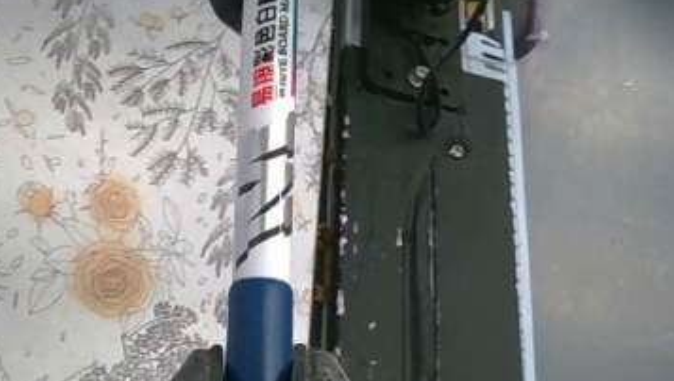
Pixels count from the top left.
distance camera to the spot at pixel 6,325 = 14.5 in.
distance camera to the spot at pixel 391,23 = 21.5 in.
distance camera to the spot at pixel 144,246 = 16.4 in.
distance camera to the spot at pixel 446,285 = 19.0 in.
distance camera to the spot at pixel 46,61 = 17.2 in.
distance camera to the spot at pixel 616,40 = 25.6 in.
